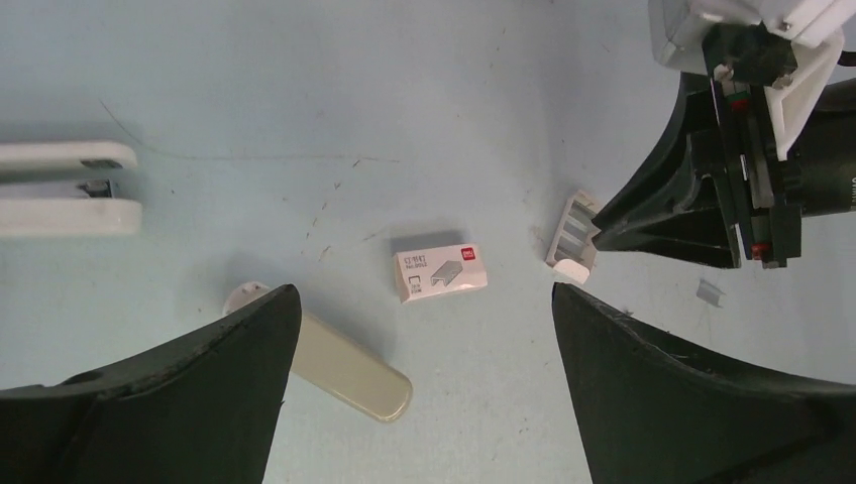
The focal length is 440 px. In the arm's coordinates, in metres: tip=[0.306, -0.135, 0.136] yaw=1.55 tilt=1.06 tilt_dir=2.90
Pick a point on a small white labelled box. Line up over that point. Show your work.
Small white labelled box: at (438, 271)
Where the gripper would land: (354, 298)
Error right in the image ~ 0.047 m
Error up in the image ~ 0.017 m
Image right, in the arm's axes = (cos(yaw), sin(yaw)) = (cos(1.55), sin(1.55)) = (0.021, 1.000)
Image up, in the arm's axes = (-sin(yaw), cos(yaw)) = (-1.000, 0.021)
Move = error right * image right + error up * image up = 0.047 * (0.021, 1.000) + 0.017 * (-1.000, 0.021) = (-0.016, 0.047) m
New position = tip + move = (0.306, -0.135) + (-0.016, 0.047) = (0.290, -0.088) m
Distance to move = sqrt((-0.016)**2 + 0.047**2) = 0.050 m
Lined up already (within 0.02 m)? 0.050 >= 0.02, so no
